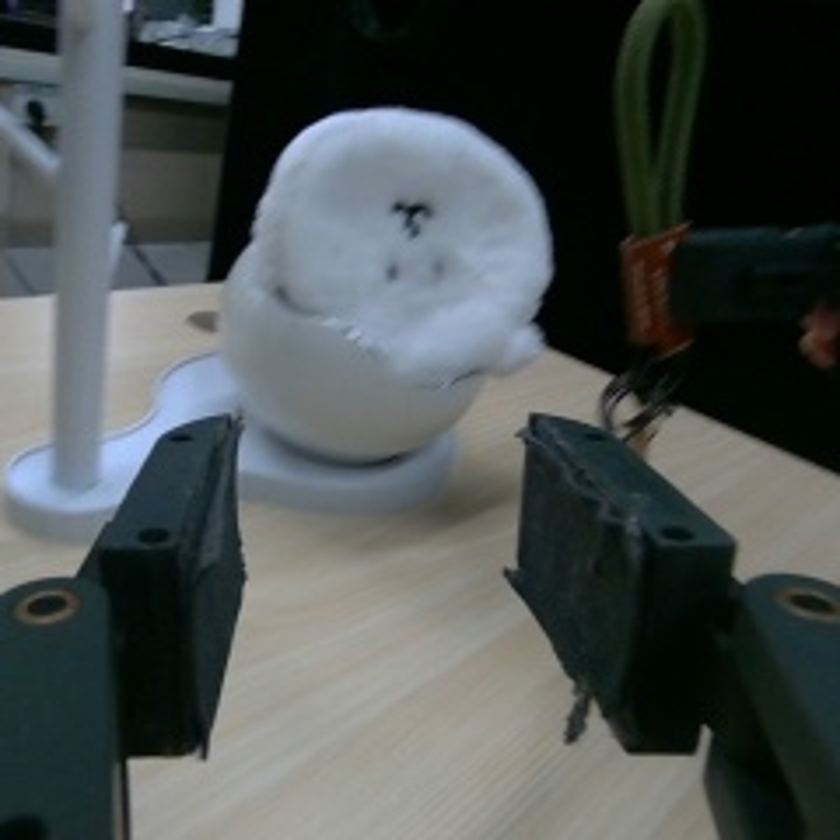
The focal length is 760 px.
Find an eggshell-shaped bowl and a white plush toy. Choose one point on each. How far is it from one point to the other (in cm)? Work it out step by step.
Eggshell-shaped bowl: at (323, 397), depth: about 33.3 cm
White plush toy: at (400, 246), depth: about 34.8 cm
Gap in the image plane: about 7.8 cm
Depth gap = 34.8 - 33.3 = 1.5 cm
Total distance = sqrt(gap in the image plane^2 + depth gap^2) = sqrt(7.8^2 + 1.5^2) = 7.9 cm
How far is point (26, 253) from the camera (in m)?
1.702
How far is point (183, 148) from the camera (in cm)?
181.7
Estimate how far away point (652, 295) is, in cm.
22.8
